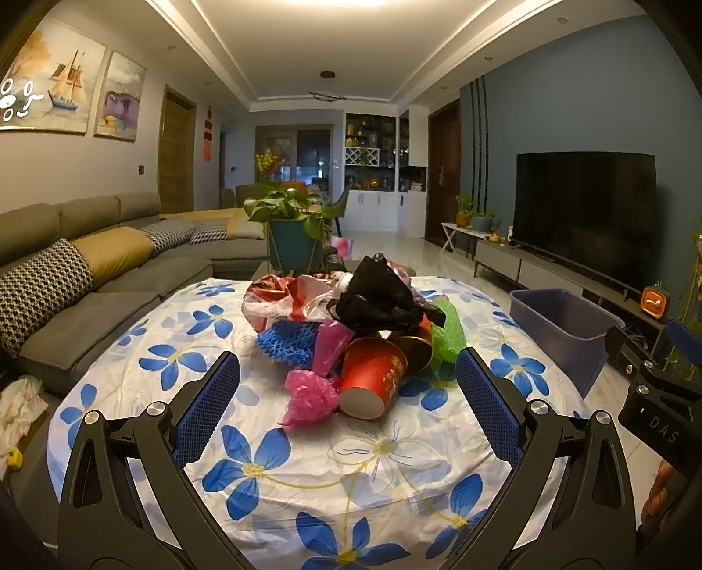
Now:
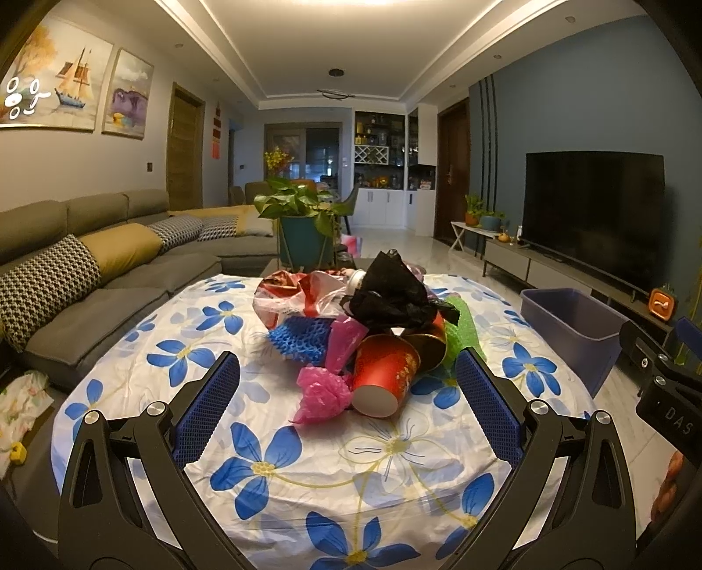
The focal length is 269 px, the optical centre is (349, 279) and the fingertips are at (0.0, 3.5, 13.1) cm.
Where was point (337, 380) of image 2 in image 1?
[324, 383]
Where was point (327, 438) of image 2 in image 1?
[315, 439]
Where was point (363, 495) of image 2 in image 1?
[351, 495]
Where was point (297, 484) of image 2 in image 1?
[286, 485]
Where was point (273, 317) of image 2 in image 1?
[262, 321]
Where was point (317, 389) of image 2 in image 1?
[304, 392]
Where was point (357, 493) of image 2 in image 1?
[346, 494]
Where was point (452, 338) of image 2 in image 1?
[439, 340]
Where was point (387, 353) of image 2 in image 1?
[373, 356]
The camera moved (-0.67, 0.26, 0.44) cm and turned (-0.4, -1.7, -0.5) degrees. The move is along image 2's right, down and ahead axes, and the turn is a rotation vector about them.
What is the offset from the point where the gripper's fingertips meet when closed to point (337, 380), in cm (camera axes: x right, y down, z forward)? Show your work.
Match in image 1: (324, 383)
Lens distortion: small
Without the rotation = (324, 383) rotated by (0.4, 1.7, 0.5) degrees = (331, 380)
Disparity in x = 331 - 337 = -6 px, too small to triangulate
Depth by eye ≈ 25.5 cm
Right of the camera ≈ -1.2 cm
Down from the camera ≈ 10.1 cm
Offset = (right, down, depth) - fingertips = (-1.2, 10.1, 25.5) - (0.0, 3.5, 13.1) = (-1.2, 6.6, 12.4) cm
Between the fingers? no
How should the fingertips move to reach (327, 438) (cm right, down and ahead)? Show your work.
Match in image 1: (315, 439)
Lens distortion: too large to triangulate
Depth by eye ≈ 23.2 cm
Right of the camera ≈ -2.1 cm
Down from the camera ≈ 15.7 cm
Offset = (right, down, depth) - fingertips = (-2.1, 15.7, 23.2) - (0.0, 3.5, 13.1) = (-2.1, 12.2, 10.1) cm
Between the fingers? no
